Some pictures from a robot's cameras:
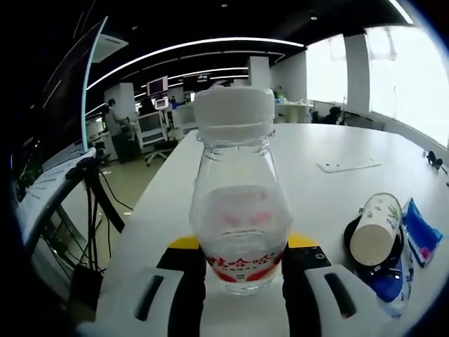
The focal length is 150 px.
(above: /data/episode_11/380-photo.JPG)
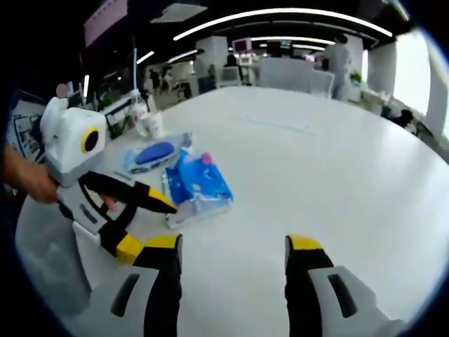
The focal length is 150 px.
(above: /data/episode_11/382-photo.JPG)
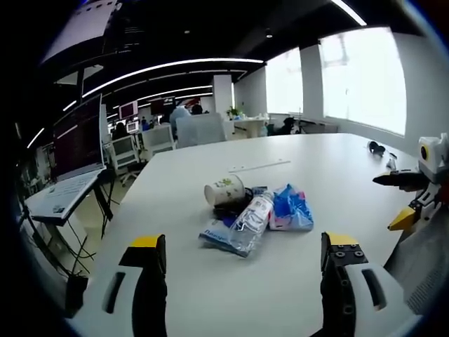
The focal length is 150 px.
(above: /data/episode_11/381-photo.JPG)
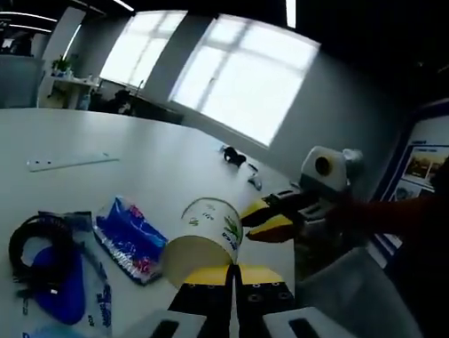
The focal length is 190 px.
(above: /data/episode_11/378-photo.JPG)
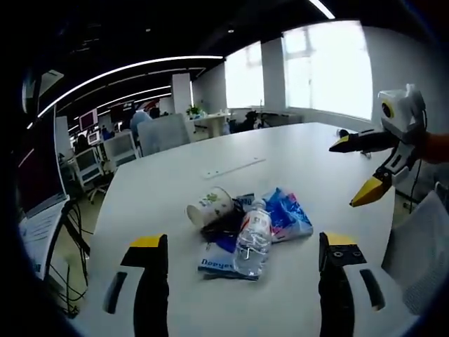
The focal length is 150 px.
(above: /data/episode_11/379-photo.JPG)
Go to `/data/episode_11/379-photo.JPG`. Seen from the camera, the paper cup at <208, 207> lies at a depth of 0.27 metres.
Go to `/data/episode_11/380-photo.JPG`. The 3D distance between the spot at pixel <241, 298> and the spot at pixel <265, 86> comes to 5.86 metres.
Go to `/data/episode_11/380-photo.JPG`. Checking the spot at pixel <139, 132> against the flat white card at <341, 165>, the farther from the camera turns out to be the spot at pixel <139, 132>.
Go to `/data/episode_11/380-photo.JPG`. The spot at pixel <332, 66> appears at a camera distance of 2.29 metres.
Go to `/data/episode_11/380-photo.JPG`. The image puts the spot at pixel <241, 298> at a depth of 0.12 metres.
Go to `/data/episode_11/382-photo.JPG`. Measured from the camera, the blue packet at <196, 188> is 0.22 metres away.
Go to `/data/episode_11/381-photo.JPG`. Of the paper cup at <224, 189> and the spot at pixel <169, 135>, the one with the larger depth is the spot at pixel <169, 135>.
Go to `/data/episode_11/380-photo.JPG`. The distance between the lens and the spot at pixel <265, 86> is 4.81 metres.
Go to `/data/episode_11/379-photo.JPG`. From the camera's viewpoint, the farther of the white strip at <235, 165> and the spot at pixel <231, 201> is the white strip at <235, 165>.
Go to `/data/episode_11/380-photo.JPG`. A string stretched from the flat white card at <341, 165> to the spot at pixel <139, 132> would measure 2.62 metres.
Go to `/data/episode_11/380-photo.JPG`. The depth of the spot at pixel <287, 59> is 4.02 metres.
